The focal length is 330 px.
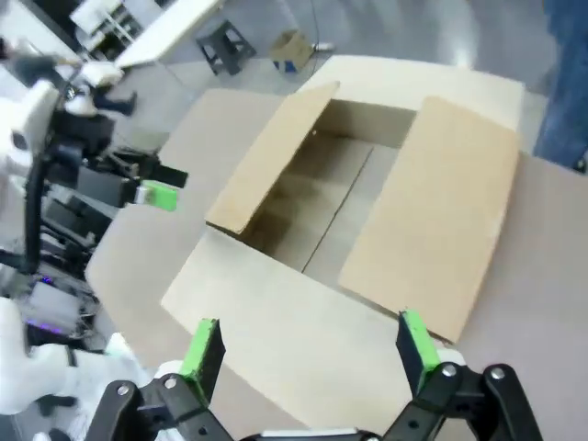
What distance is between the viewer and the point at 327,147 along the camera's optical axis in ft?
1.826

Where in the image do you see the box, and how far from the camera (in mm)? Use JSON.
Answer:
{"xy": [440, 221], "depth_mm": 295}

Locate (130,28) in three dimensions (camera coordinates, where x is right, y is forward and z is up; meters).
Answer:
(-2.136, 3.386, 2.579)

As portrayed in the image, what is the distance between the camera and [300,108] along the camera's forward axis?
434mm

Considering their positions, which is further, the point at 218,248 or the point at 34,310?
the point at 34,310

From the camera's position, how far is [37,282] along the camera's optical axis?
163.8 centimetres

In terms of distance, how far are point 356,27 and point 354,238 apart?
212.4cm

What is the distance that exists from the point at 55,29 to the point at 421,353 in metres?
5.339

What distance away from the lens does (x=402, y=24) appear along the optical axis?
5.873 ft

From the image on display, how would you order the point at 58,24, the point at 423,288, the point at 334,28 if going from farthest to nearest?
1. the point at 58,24
2. the point at 334,28
3. the point at 423,288

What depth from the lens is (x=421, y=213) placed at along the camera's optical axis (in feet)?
0.990

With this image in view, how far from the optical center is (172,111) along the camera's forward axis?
8.436 feet

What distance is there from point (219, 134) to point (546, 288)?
0.675 metres

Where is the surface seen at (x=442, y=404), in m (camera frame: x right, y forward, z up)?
(0.042, 0.078, -0.050)

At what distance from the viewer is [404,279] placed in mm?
285

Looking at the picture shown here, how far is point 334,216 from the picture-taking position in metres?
0.492

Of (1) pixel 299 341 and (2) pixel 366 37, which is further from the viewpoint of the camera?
(2) pixel 366 37

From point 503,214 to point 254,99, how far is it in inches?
23.29
